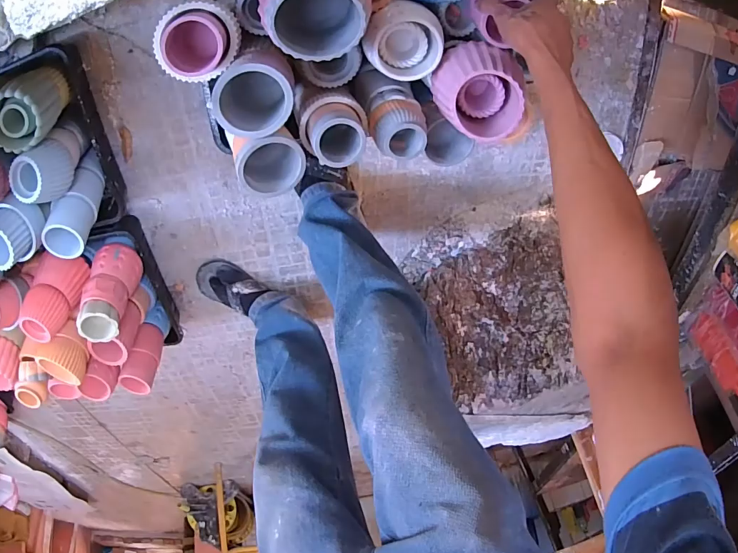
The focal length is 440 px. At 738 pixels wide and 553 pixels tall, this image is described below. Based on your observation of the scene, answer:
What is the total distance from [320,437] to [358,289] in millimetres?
254

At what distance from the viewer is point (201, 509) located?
1644mm

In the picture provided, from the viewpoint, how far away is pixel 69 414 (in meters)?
1.204

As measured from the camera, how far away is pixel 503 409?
80.1cm

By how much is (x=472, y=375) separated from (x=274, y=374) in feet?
1.258

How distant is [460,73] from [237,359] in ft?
3.150

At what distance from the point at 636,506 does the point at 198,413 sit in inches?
53.87

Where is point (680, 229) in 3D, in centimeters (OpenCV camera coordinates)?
(95.7, -15.1, 109.1)

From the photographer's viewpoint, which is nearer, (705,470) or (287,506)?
(705,470)

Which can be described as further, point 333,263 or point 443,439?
point 333,263

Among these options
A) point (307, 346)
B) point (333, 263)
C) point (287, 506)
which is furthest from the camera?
point (307, 346)

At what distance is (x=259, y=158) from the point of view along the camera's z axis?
1.798ft

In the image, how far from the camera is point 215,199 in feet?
2.609

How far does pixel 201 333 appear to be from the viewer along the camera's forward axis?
1056 mm

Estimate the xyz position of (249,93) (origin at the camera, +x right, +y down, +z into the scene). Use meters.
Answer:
(-0.149, -0.234, 0.508)

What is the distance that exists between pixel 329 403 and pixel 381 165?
0.448m

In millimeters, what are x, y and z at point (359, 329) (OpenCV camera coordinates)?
(-12, 68, 571)

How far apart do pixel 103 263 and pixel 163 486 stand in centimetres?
151.5

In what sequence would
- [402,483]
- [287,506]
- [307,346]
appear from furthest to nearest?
1. [307,346]
2. [287,506]
3. [402,483]

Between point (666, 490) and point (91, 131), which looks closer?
point (666, 490)

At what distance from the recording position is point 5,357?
2.122ft

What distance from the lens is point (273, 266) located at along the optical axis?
940mm

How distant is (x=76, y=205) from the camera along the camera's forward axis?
56.2 cm
